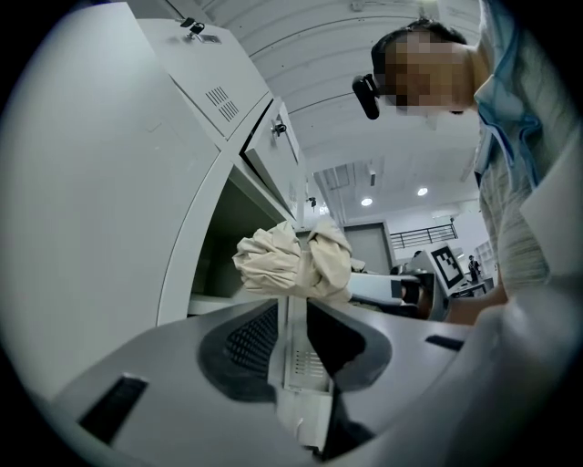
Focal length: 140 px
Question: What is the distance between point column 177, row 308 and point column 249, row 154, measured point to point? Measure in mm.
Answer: Looks like 249 millimeters.

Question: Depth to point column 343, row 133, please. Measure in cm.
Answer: Depth: 136.7 centimeters.

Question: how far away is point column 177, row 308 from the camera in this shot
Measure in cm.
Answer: 10.0 centimeters.

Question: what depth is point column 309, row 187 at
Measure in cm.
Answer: Around 61.8 centimeters.

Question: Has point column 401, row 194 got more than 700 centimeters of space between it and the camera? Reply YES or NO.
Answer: NO

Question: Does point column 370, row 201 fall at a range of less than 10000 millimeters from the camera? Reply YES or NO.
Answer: YES

